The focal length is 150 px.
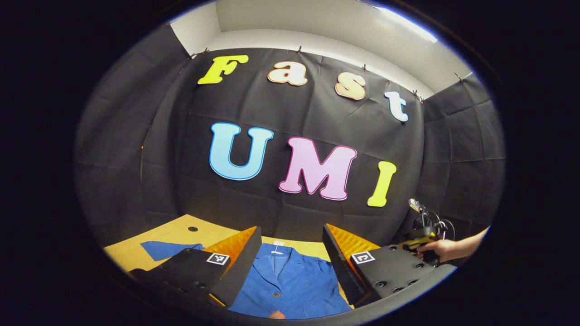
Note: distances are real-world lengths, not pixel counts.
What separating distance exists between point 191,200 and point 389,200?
1.223 metres

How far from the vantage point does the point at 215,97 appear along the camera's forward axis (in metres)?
0.692

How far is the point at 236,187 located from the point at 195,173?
0.273 m

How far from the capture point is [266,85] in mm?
709

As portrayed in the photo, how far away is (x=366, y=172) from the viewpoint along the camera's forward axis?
2.323 ft

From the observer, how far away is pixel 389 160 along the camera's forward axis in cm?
70.9

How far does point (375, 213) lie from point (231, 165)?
881 mm

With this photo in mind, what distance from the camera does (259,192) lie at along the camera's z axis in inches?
29.03

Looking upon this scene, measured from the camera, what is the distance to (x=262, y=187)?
0.736 metres

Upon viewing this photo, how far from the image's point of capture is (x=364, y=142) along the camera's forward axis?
70.2cm

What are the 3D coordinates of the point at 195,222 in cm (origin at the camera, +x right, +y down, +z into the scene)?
(-56.1, 38.0, 65.9)

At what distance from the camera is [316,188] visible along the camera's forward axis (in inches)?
28.47

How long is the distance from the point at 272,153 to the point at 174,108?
78.9 centimetres

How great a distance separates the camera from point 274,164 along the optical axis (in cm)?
73.2

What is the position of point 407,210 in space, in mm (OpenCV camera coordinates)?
(804, 350, 722)

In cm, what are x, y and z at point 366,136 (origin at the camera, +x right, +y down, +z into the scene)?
(41.0, -18.5, 70.2)

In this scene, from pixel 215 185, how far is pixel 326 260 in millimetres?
734

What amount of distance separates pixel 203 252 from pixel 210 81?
3.408ft
